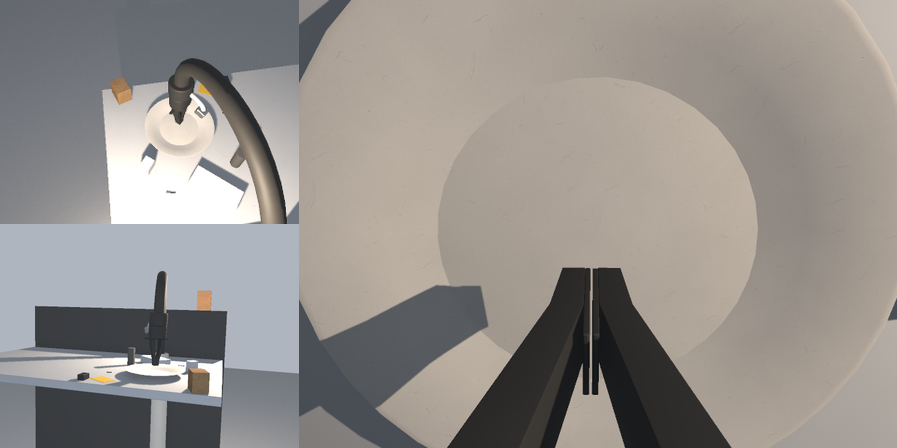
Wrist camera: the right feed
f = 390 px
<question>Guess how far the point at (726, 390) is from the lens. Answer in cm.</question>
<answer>About 18.0 centimeters.</answer>
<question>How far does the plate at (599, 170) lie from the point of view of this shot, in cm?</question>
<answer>About 15.8 centimeters.</answer>
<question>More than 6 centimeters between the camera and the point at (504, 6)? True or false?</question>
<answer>True.</answer>
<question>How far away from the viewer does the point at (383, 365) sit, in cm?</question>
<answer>About 16.9 centimeters.</answer>
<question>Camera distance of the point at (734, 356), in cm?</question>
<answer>About 17.9 centimeters.</answer>
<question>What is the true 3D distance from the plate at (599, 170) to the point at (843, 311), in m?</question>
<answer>About 0.116 meters.</answer>
